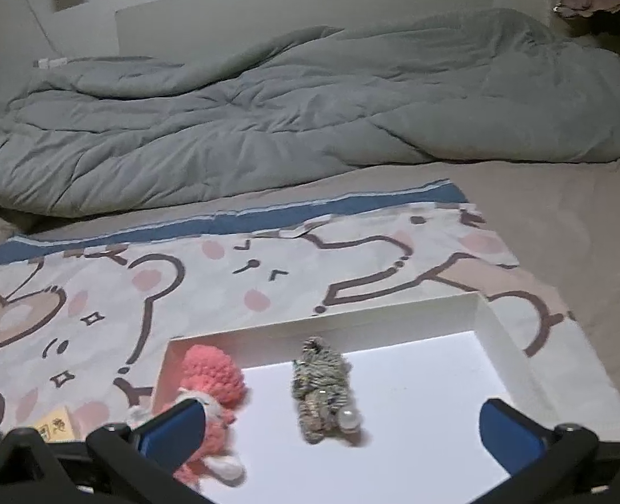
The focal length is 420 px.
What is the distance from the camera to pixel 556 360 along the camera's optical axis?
35.1 centimetres

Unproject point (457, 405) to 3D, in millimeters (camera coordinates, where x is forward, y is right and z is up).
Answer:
(344, 131, -136)

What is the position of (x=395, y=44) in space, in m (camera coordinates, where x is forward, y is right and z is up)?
(0.988, 0.207, 0.541)

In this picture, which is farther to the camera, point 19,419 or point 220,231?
point 220,231

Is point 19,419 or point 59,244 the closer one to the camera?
point 19,419

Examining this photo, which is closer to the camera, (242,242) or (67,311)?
(67,311)

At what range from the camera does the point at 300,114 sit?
2.682 feet

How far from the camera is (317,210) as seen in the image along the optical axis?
67.9cm

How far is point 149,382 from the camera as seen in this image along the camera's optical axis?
406 mm

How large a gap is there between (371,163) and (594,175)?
49.2cm

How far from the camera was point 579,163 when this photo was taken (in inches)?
32.03

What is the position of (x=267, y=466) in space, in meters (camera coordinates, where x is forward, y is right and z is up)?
(0.313, -0.038, -0.173)

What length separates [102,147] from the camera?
776 mm

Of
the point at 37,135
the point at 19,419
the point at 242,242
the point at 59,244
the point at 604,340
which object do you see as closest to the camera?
the point at 19,419

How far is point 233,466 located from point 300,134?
643 mm

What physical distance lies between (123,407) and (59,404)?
8.4 centimetres

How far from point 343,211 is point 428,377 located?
346 mm

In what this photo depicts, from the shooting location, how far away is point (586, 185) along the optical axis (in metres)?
0.72

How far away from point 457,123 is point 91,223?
0.76 metres

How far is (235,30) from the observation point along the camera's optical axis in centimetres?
113.3

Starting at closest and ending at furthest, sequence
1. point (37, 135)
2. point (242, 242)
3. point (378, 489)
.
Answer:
point (378, 489) < point (242, 242) < point (37, 135)

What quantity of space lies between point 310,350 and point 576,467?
0.32 m

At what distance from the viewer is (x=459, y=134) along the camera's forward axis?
0.81 m
